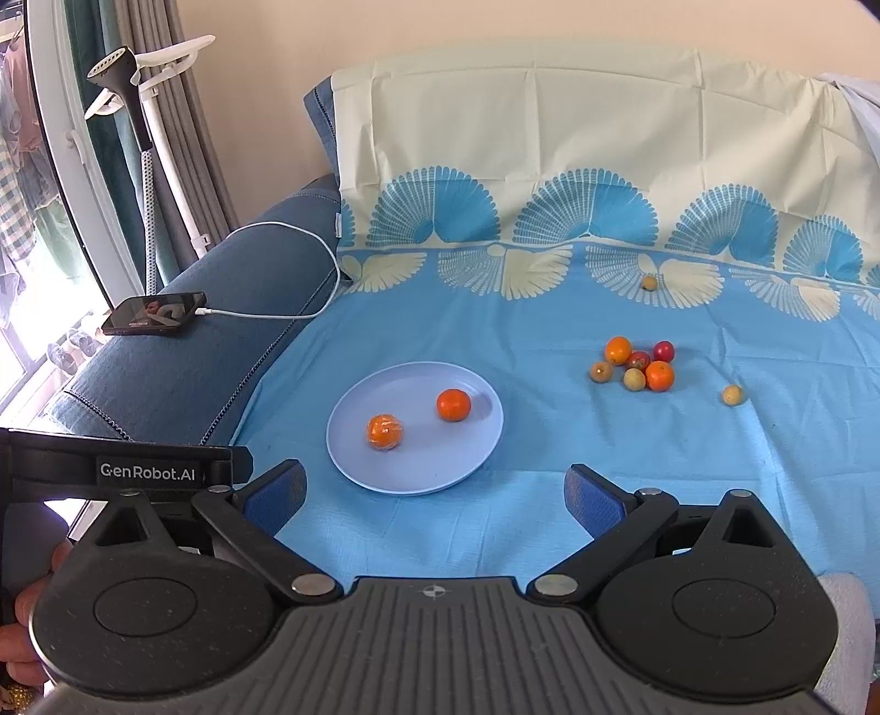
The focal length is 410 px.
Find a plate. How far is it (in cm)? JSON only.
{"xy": [438, 452], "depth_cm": 43.0}
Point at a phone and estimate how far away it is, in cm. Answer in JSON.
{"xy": [163, 314], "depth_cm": 43.0}
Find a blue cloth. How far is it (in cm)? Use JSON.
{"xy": [521, 532], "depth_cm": 34.6}
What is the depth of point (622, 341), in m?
0.489
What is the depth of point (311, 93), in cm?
68.9
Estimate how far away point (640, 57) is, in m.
0.503
